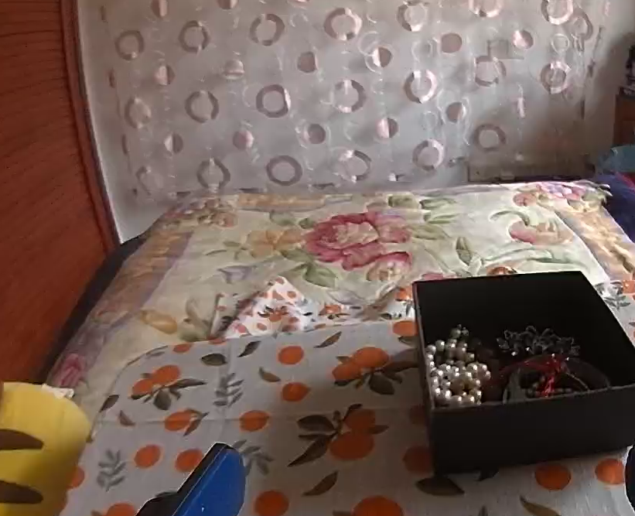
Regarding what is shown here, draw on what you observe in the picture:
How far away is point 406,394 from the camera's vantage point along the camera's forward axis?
30.9 centimetres

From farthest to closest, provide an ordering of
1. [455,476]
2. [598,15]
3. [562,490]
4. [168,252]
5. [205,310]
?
1. [598,15]
2. [168,252]
3. [205,310]
4. [455,476]
5. [562,490]

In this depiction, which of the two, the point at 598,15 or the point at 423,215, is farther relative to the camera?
the point at 598,15

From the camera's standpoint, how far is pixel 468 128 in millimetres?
2036

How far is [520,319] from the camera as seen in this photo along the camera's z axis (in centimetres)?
32.5

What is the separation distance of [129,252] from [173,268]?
0.807 ft

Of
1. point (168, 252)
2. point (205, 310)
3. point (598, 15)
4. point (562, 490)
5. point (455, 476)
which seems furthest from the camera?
point (598, 15)

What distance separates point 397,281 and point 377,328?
0.61 meters

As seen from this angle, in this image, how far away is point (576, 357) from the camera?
30.2cm

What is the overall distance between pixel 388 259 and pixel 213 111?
135.0 cm

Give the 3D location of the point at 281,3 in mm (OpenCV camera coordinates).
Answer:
(-210, -1084, 1841)

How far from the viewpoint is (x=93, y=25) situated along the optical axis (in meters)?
1.86

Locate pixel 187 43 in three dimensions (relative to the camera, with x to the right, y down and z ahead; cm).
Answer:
(-62.0, -94.3, 192.1)

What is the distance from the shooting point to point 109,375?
0.71 metres

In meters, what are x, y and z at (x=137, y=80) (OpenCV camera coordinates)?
(-0.865, -0.811, 1.987)

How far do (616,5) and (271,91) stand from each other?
5.380 feet

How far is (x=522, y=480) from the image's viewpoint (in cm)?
22.8

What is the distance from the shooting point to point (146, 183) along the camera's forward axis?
218.8 cm

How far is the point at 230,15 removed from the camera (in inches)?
73.41

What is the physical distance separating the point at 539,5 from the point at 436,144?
0.82 m

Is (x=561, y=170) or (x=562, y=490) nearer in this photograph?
(x=562, y=490)

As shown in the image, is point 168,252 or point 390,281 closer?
point 390,281

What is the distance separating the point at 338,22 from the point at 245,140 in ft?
2.15
